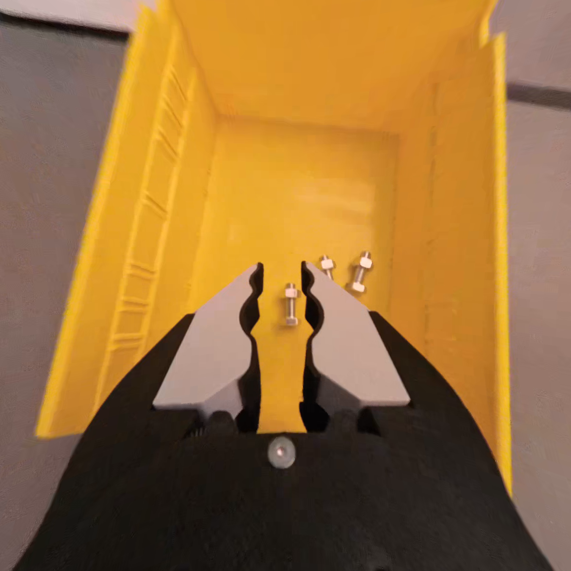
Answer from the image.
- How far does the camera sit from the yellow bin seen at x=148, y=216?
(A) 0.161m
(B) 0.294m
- A
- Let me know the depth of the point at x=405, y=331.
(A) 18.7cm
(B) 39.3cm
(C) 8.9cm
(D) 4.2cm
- A
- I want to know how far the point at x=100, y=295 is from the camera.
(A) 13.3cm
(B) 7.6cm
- A
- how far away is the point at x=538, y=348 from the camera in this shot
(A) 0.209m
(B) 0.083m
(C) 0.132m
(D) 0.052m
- A
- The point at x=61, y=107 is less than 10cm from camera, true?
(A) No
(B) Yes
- A
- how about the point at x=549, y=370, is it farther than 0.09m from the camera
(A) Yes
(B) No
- A
